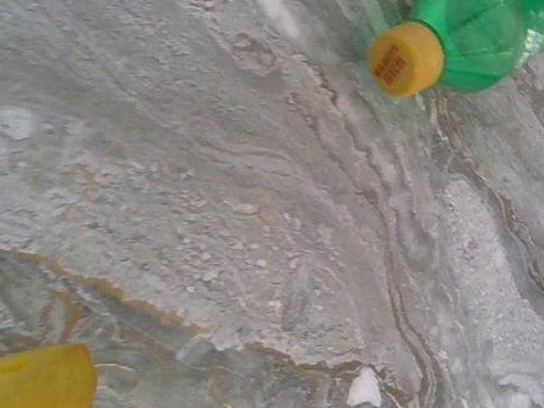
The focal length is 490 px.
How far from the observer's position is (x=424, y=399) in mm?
244

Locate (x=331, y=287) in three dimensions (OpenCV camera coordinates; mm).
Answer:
(27, 38, 218)

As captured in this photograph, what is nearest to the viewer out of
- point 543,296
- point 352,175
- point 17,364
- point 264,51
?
point 17,364

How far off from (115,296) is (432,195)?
0.553 feet

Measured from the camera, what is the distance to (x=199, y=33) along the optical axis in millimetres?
191

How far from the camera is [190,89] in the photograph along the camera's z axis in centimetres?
18.8

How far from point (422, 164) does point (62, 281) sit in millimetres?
181

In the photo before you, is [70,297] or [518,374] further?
[518,374]

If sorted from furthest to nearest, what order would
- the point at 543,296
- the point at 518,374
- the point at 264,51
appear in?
the point at 543,296
the point at 518,374
the point at 264,51

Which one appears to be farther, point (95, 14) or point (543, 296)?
point (543, 296)

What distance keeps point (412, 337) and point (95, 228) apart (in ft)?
0.53

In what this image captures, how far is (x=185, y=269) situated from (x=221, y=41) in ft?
0.30

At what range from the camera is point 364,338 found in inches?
8.90

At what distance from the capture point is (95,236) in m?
0.17

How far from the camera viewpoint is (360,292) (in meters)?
0.23

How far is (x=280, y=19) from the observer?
21.2cm

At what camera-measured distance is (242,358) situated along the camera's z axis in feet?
0.63

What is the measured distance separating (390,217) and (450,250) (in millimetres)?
50

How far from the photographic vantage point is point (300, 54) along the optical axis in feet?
0.71

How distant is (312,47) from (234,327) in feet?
0.42

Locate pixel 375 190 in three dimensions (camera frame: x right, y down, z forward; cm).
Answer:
(5.1, -0.7, 23.5)

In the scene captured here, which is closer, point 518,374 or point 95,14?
point 95,14

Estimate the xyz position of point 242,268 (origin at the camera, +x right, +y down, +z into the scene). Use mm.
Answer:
(-11, 25, 195)
